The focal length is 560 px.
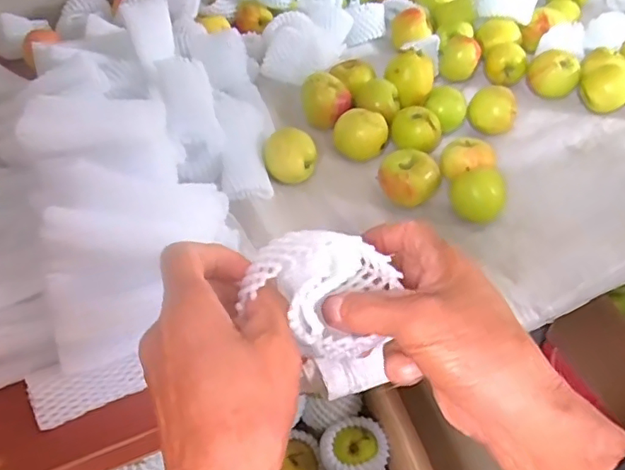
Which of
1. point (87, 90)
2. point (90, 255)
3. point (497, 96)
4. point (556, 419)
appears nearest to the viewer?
point (556, 419)

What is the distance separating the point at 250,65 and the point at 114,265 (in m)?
0.387

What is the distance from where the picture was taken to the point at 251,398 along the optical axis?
0.853 ft

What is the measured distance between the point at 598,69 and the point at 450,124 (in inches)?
8.97

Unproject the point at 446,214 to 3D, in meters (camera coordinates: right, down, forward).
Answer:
(0.149, -0.023, 0.625)

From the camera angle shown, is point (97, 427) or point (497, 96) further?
point (497, 96)

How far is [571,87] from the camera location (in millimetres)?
780

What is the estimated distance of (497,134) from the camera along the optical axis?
721 millimetres

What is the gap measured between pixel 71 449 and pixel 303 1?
71.8cm

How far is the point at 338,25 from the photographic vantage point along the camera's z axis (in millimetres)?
820

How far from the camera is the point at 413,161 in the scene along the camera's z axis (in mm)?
615

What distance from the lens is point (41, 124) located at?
1.639 ft

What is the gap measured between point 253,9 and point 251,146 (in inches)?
14.11

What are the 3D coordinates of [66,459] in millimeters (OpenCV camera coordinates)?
(-191, 174, 435)

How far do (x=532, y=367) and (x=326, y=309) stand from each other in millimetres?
119

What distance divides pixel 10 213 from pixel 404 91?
497 mm

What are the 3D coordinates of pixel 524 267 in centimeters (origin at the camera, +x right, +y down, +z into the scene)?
(21.2, 3.3, 55.8)

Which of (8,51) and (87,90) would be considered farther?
(8,51)

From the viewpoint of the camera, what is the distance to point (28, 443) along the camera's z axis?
0.431m

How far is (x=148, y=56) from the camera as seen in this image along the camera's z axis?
2.242 ft

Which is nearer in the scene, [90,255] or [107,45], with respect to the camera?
[90,255]

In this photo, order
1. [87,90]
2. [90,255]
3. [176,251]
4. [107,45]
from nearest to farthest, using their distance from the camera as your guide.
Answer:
[176,251], [90,255], [87,90], [107,45]

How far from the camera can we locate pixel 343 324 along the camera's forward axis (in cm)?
32.6
